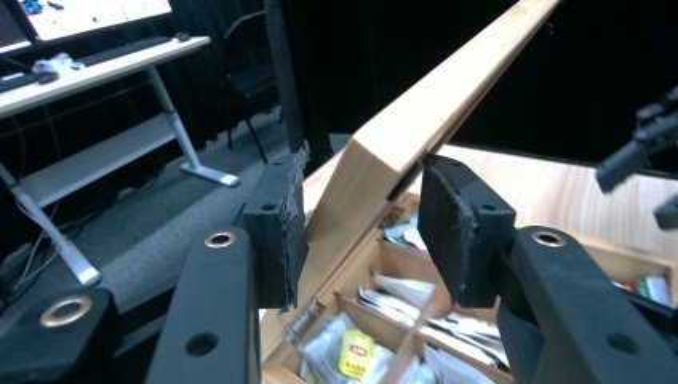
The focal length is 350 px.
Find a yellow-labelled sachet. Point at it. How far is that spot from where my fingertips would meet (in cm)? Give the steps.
Where the fingertips would meet: pixel (369, 198), depth ≈ 11.2 cm
Yellow-labelled sachet: pixel (357, 341), depth ≈ 26.5 cm
Ahead = object depth − fingertip depth = 26.5 − 11.2 = 15.3 cm
Right of the fingertips ≈ 0.4 cm
Down from the fingertips ≈ 11.2 cm
Total distance = √(ahead² + right² + down²) = √(15.3² + 0.4² + 11.2²) = 19.0 cm
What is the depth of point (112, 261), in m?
1.529
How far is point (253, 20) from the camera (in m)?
1.777
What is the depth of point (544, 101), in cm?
60.8
